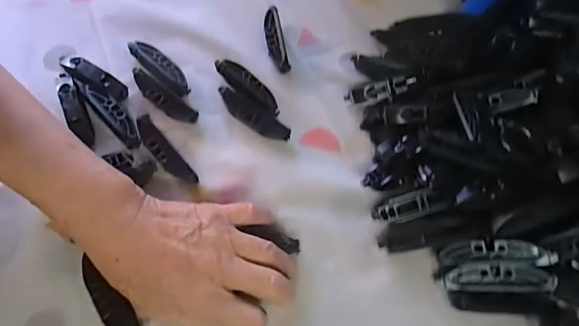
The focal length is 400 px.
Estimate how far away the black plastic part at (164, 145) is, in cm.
35.8
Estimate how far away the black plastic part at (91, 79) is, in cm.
39.0
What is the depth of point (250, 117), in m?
0.372
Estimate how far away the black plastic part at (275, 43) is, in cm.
42.4
